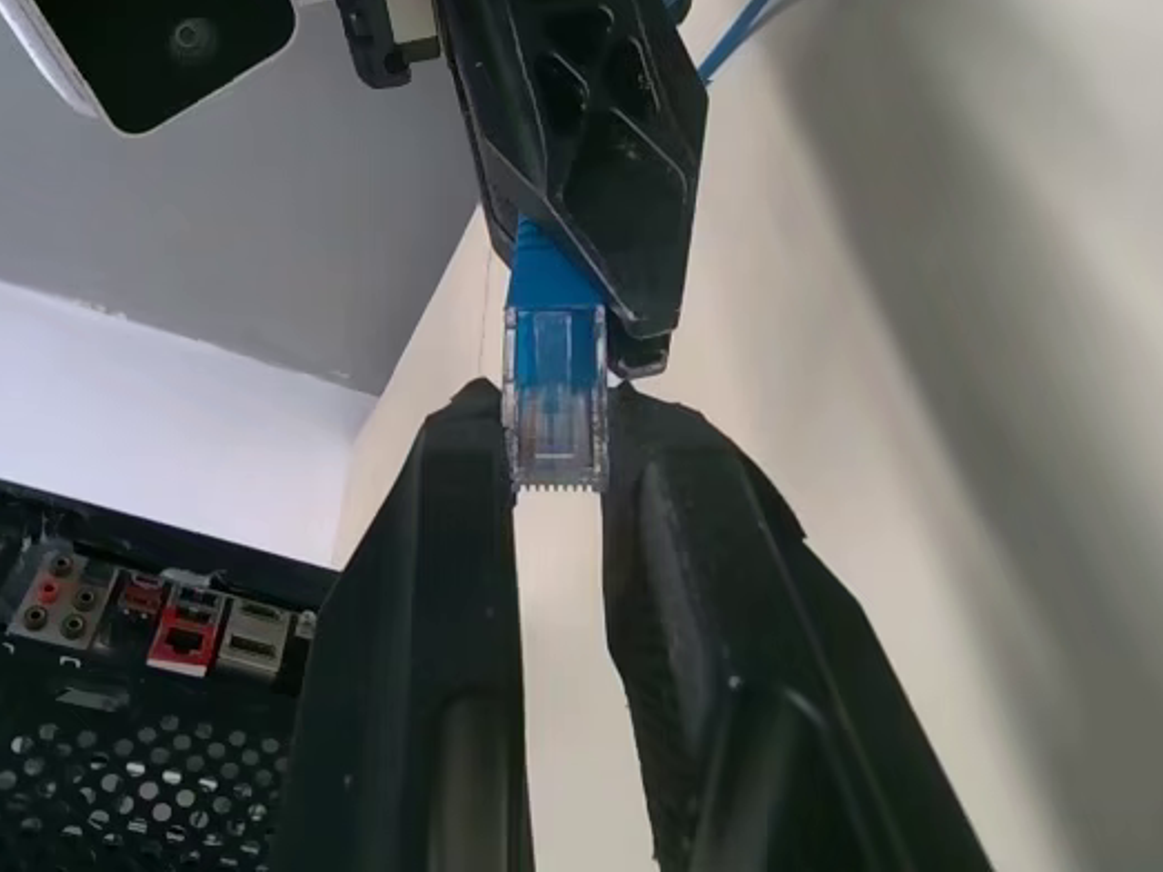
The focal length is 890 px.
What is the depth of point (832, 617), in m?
0.066
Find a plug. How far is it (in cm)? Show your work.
Location: (554, 392)
Edges: (505, 357), (603, 357)
Apparent size = 603 − 505 = 98 px
True size ≈ 1.0 cm
Distance from the camera = focal length × true size / apparent size = 890 × 1.0 / 98 = 9.1 cm
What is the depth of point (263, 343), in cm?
92.6
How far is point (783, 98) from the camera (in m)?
0.268
